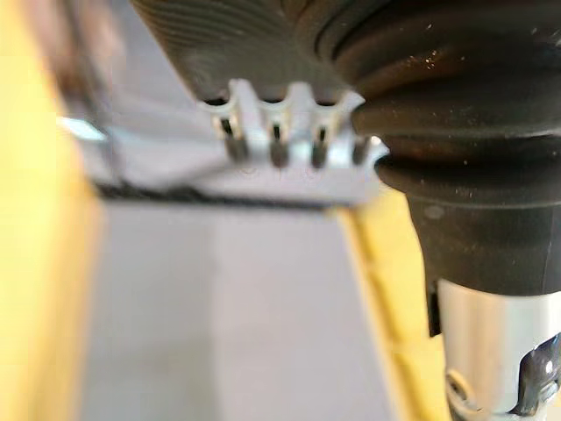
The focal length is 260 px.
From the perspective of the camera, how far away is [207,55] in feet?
0.247

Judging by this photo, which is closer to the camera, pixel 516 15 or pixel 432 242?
pixel 516 15

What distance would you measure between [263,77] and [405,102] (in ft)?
0.137

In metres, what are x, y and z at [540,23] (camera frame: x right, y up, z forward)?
(0.065, 0.050, 0.068)

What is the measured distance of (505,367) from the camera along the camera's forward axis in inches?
5.07

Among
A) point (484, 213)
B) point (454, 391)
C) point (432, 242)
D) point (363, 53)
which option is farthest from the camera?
point (454, 391)

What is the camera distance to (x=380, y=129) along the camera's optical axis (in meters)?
0.079

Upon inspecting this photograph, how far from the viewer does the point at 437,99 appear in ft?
0.206

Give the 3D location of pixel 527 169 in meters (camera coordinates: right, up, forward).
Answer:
(0.061, 0.012, 0.069)

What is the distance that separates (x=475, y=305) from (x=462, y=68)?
10.7 centimetres

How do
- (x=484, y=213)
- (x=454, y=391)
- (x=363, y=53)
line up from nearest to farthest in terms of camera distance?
(x=363, y=53)
(x=484, y=213)
(x=454, y=391)

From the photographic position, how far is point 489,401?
141 millimetres

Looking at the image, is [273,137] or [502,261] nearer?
[502,261]

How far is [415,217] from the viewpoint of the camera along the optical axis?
0.101m

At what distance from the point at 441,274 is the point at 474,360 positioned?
5.9 cm

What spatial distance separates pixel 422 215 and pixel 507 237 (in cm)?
2.5

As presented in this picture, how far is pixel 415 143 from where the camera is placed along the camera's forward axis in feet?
0.267

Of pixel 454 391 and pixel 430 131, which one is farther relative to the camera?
pixel 454 391

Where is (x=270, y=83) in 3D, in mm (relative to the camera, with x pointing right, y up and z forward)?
(-6, 42, 83)

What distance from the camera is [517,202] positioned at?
71mm

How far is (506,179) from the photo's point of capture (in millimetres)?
70

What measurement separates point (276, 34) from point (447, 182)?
0.061 meters

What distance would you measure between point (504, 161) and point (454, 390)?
0.448 ft
